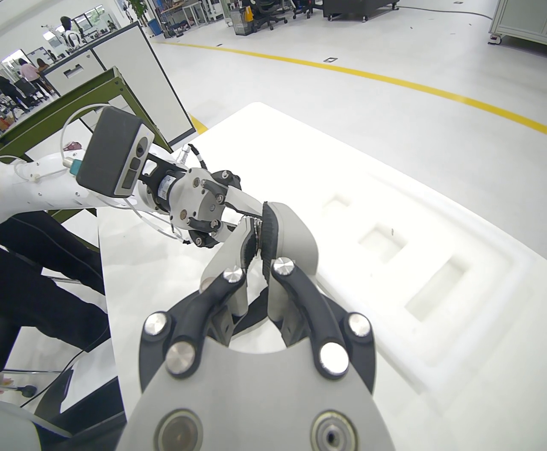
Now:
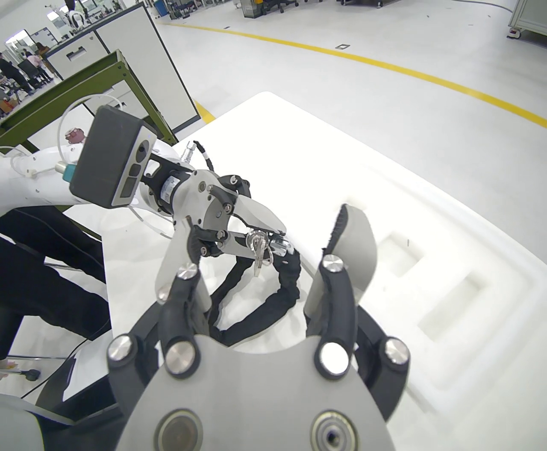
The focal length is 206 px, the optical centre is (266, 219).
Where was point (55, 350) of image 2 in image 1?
[52, 365]
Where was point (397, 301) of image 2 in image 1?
[384, 286]
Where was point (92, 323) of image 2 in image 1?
[90, 334]
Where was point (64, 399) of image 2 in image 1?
[61, 410]
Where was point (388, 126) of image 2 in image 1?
[377, 132]
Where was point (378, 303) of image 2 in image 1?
[365, 288]
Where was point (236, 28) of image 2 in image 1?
[229, 45]
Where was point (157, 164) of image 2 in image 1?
[154, 164]
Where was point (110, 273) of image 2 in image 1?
[108, 277]
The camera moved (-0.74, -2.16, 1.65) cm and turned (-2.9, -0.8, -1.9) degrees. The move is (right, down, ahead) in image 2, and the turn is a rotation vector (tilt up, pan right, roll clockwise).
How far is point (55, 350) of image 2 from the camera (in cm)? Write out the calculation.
Same point in image 1: (52, 365)
Lens distortion: too large to triangulate
Depth by eye ~ 100.1 cm
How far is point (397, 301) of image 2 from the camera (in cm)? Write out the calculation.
Same point in image 1: (384, 286)
Lens distortion: too large to triangulate
Depth by eye ~ 23.4 cm
